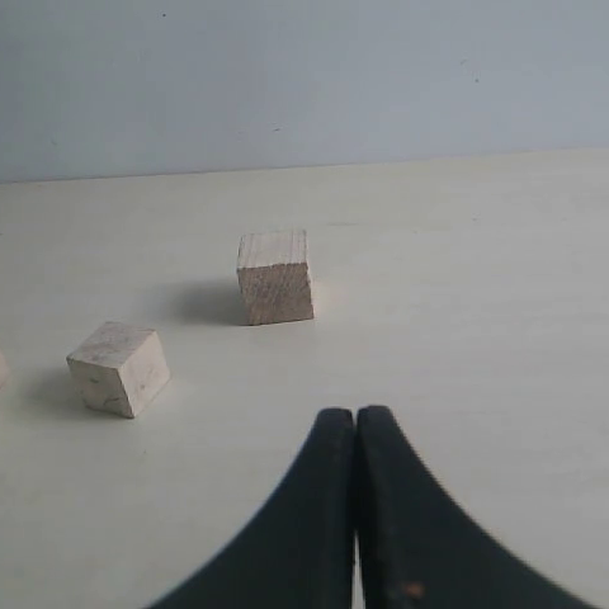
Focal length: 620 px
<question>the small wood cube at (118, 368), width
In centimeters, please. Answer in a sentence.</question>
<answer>Edge to edge, the small wood cube at (118, 368) spans 6.1cm.</answer>
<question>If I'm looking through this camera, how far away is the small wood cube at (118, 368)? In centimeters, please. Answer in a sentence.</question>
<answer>In camera coordinates, the small wood cube at (118, 368) has a depth of 36.3cm.</answer>
